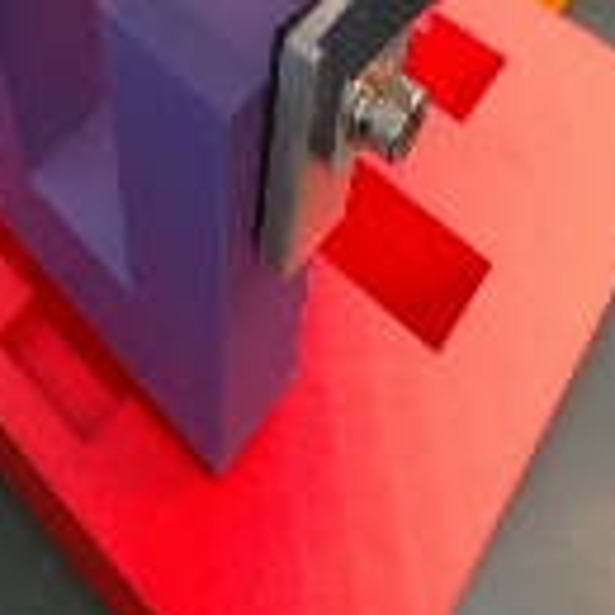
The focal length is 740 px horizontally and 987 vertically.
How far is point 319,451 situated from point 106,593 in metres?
0.073

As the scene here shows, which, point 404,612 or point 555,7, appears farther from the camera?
point 555,7

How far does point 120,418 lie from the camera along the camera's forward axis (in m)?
0.206

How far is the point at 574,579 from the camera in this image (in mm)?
262

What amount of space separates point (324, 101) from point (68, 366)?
0.479 ft

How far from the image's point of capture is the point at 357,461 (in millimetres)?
211

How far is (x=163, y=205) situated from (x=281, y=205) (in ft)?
0.084

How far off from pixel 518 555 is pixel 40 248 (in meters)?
0.174

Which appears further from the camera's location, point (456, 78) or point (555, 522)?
point (456, 78)

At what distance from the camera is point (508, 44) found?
29.3cm

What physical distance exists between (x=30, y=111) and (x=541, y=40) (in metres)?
0.198

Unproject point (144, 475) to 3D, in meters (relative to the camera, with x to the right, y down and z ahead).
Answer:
(-0.045, 0.035, 0.200)

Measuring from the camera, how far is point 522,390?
8.97 inches

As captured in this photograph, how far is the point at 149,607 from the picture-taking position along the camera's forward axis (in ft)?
0.613

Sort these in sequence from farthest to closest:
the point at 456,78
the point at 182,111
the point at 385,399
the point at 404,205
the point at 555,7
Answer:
the point at 555,7 > the point at 456,78 > the point at 404,205 > the point at 385,399 > the point at 182,111

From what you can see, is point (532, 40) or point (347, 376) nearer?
point (347, 376)

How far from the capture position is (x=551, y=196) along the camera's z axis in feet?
0.859

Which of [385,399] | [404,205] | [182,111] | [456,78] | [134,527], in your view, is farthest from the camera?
[456,78]

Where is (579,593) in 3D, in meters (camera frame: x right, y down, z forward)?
(0.088, 0.070, 0.260)

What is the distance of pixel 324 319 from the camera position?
230 mm

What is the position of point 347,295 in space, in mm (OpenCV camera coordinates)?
(12, -3, 235)

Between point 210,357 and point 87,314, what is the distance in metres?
0.061

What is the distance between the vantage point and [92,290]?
19.5 centimetres
